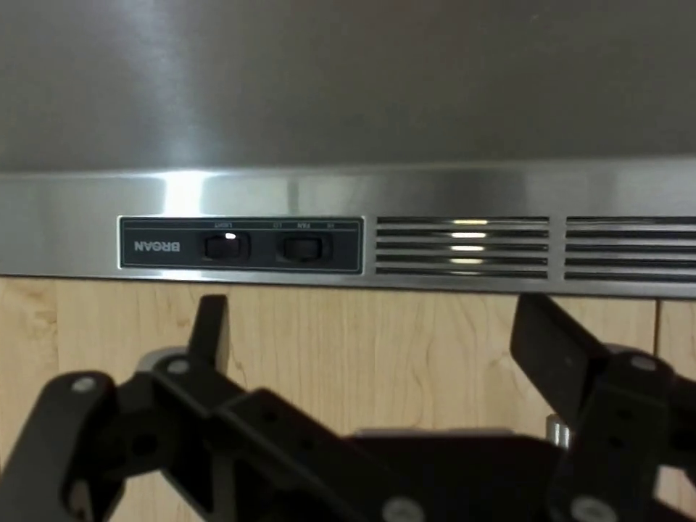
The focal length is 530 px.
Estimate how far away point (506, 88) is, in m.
0.202
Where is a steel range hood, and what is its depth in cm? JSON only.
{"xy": [388, 108], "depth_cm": 22.3}
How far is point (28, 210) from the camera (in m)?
0.339
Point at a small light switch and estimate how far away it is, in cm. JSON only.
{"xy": [222, 249], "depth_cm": 30.3}
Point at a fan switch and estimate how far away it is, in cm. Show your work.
Location: (303, 250)
Edge pixels: (282, 249), (323, 249)
Apparent size = 323 - 282 = 41 px
Actual size: about 2.3 cm
Distance = focal length * actual size / apparent size = 530 * 2.3 / 41 = 29.7 cm
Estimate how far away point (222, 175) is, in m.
0.300
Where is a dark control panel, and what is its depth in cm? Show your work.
Location: (262, 249)
Edge pixels: (241, 217), (241, 270)
Apparent size = 270 - 217 = 53 px
Actual size: about 3.0 cm
Distance = focal length * actual size / apparent size = 530 * 3.0 / 53 = 30.0 cm
